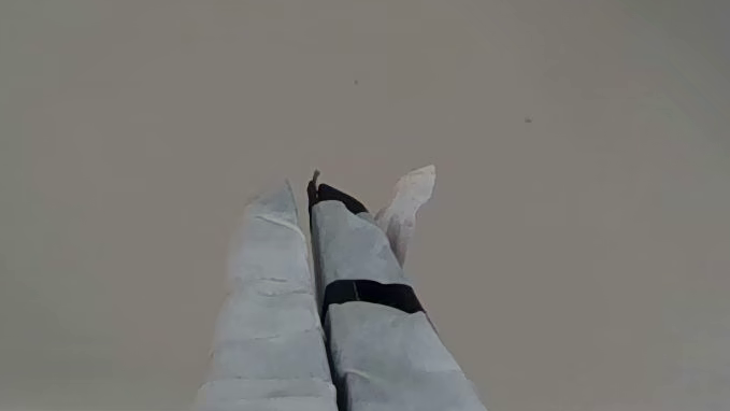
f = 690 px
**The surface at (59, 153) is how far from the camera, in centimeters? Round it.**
about 22cm

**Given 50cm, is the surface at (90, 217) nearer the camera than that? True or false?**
true

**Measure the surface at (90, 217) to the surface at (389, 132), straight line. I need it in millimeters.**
about 103mm

